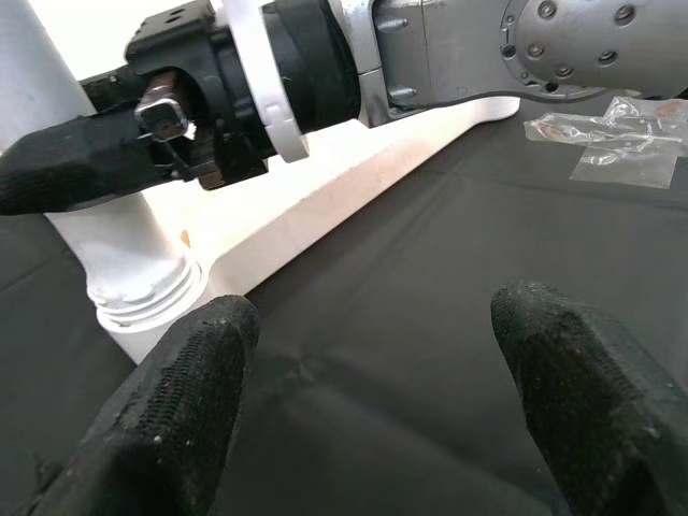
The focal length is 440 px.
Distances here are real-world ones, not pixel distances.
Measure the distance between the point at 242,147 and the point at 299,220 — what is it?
13.9cm

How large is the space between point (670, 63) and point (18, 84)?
19.2 cm

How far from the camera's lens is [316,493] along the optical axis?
0.180 metres

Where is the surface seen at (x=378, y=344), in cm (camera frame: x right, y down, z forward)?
(1.7, 4.6, 23.3)

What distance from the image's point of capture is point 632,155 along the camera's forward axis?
327 millimetres

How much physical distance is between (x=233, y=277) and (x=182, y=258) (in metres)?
0.043

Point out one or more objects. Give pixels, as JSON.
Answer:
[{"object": "crinkly clear plastic bag", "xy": [614, 133]}]

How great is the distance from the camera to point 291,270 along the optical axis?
287mm

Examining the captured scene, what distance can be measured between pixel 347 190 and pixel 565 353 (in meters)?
0.241

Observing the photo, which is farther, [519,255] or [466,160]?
[466,160]

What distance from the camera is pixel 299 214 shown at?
0.277m

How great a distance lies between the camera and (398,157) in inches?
12.91

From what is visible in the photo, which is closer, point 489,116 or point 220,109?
point 220,109

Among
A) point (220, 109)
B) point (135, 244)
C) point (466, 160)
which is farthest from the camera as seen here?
point (466, 160)

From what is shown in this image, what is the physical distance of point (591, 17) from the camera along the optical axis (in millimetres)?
121

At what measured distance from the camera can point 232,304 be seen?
0.094 metres

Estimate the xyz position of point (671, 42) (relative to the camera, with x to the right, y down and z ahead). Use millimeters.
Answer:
(90, -60, 120)

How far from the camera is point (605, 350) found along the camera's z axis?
67mm
